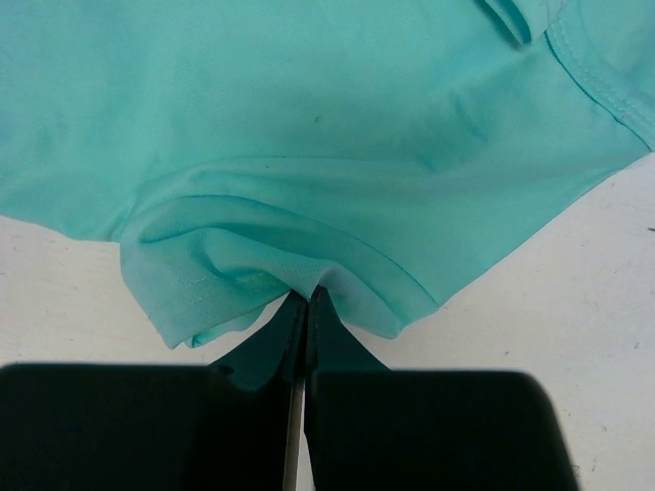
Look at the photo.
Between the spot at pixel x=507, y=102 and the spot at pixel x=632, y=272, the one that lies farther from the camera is the spot at pixel x=632, y=272.
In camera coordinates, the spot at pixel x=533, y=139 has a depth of 0.18 m.
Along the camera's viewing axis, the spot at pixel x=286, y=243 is 0.20 m out.
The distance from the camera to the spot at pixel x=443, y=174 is 0.19 m.
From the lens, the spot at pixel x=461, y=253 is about 0.21 m away.
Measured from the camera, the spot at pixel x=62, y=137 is 0.18 m away.
